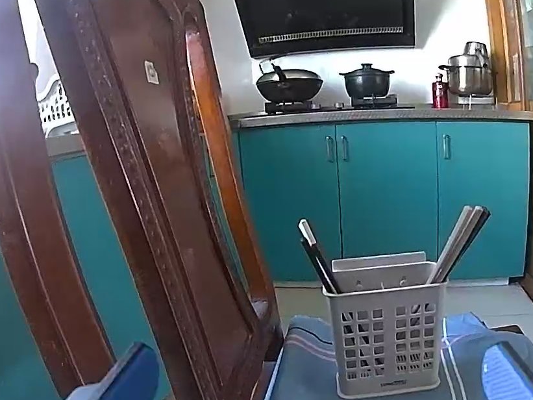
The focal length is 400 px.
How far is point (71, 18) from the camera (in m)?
0.21
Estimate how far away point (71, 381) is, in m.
0.17
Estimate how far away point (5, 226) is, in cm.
14.9
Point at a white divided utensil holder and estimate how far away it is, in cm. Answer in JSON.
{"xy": [385, 317], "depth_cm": 44.0}
